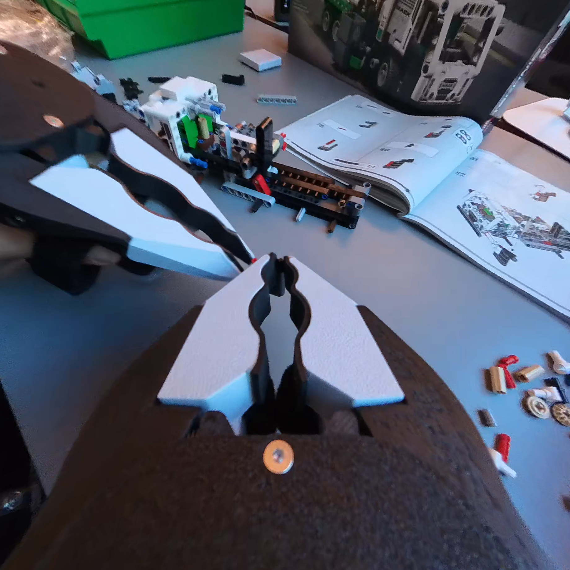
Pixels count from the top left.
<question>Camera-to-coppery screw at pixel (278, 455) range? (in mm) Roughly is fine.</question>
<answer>52</answer>
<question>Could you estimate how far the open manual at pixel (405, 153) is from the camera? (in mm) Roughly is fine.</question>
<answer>263</answer>
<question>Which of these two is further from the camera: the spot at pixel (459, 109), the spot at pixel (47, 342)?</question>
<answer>spot at pixel (459, 109)</answer>
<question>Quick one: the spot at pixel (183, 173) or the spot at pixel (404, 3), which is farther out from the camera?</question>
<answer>spot at pixel (404, 3)</answer>
